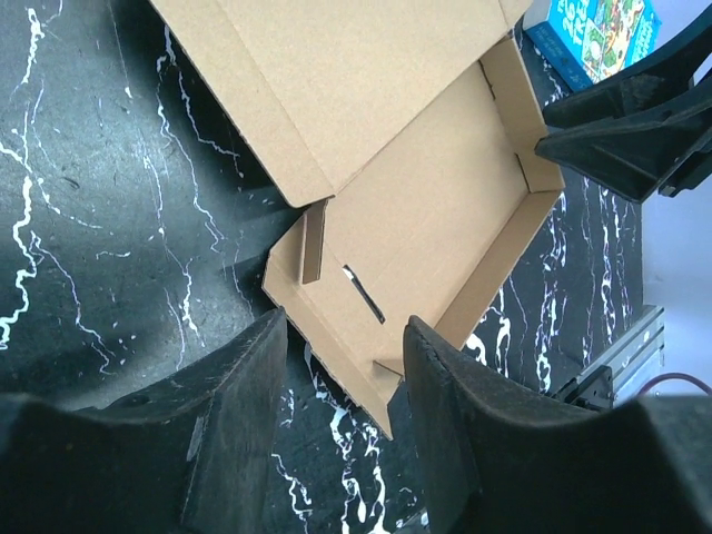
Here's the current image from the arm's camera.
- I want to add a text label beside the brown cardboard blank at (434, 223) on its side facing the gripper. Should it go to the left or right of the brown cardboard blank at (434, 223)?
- Left
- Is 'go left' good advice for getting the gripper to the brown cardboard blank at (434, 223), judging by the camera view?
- No
